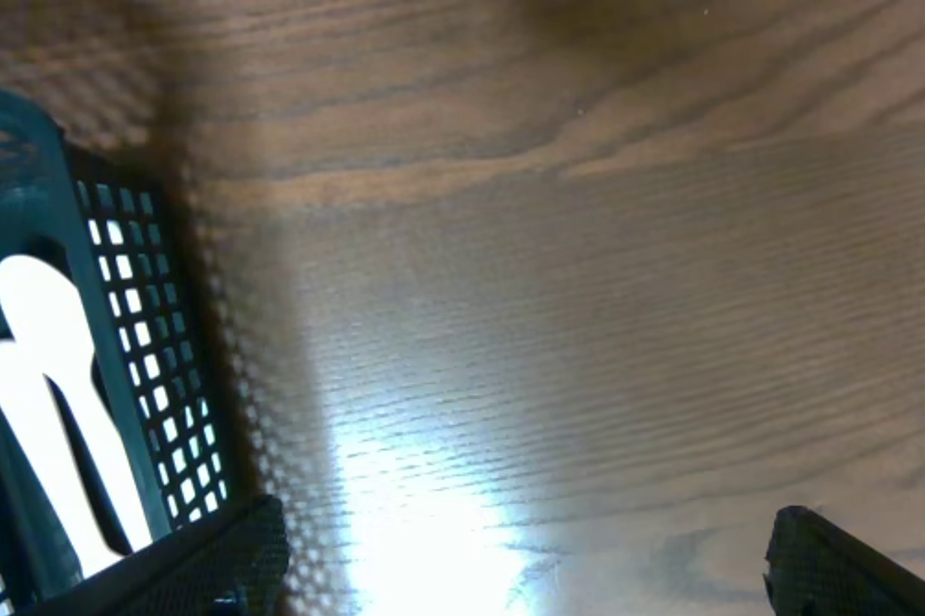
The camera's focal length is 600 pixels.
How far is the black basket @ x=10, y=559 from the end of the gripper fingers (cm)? 28.9cm
